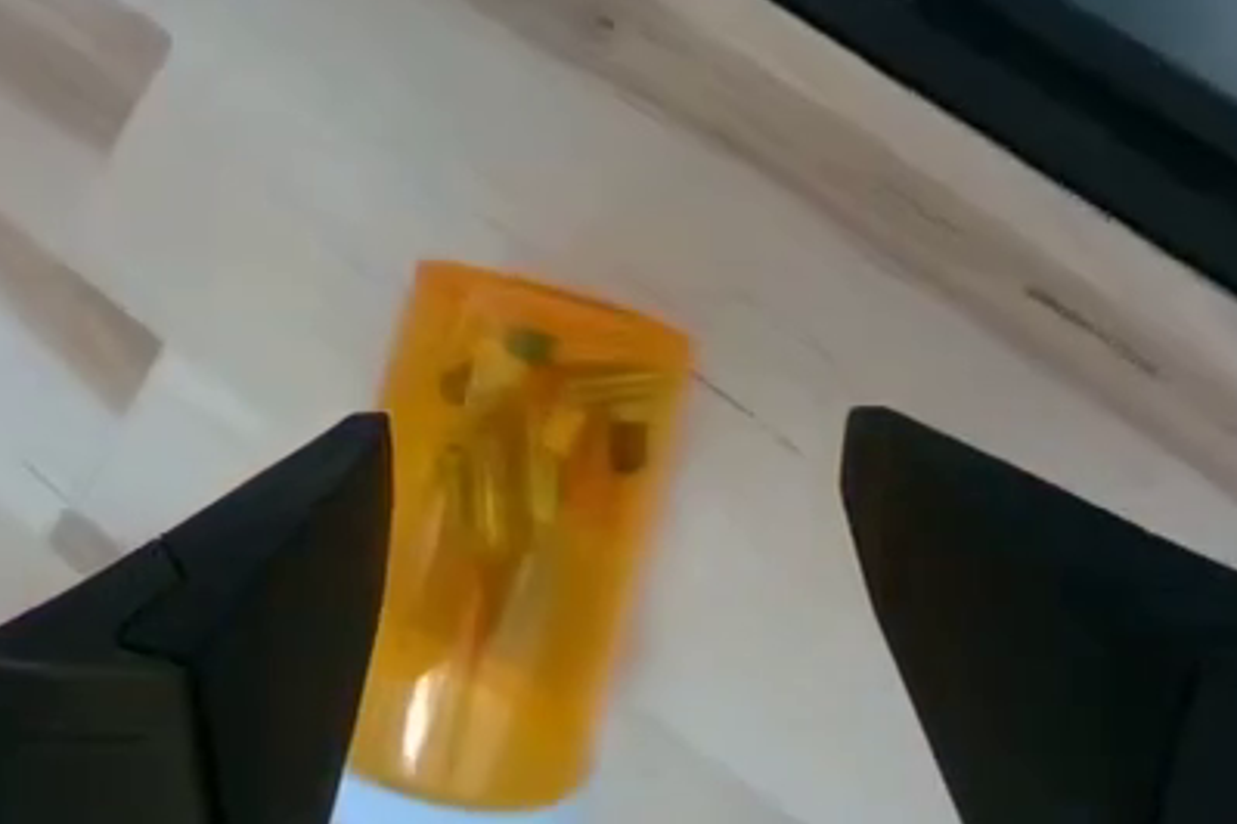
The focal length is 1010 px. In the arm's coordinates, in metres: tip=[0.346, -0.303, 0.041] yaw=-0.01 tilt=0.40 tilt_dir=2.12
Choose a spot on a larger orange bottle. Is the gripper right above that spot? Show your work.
Larger orange bottle: pixel (509, 528)
Spot straight below the gripper: (651, 411)
Gap right in the image ≈ -0.020 m
Gap up in the image ≈ -0.016 m
Image right, in the arm's axes = (cos(yaw), sin(yaw)) = (cos(-0.01), sin(-0.01)) = (1.000, -0.010)
Image up, in the arm's axes = (-sin(yaw), cos(yaw)) = (0.010, 1.000)
Move = gap right · image right + gap up · image up = -0.020 · (1.000, -0.010) + (-0.016) · (0.010, 1.000) = (-0.020, -0.016) m
Goal = tip + move = (0.346, -0.303) + (-0.020, -0.016) = (0.326, -0.319) m
Length of the move = √((-0.020)² + (-0.016)²) = 0.026 m
Lined up (within 0.02 m)? 0.026 ≥ 0.02, so no
